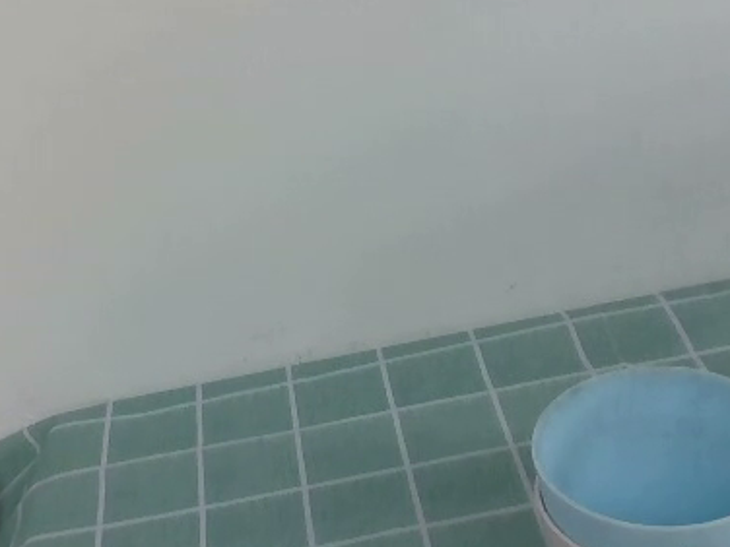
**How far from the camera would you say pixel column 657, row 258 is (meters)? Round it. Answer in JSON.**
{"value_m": 0.66}

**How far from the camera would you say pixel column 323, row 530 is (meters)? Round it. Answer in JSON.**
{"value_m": 0.54}

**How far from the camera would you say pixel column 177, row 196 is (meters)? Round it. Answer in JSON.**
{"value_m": 0.61}

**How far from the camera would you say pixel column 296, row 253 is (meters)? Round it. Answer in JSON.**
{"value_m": 0.63}

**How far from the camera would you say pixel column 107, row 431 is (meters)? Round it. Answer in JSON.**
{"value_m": 0.63}

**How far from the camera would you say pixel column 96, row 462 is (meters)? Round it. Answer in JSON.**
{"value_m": 0.61}

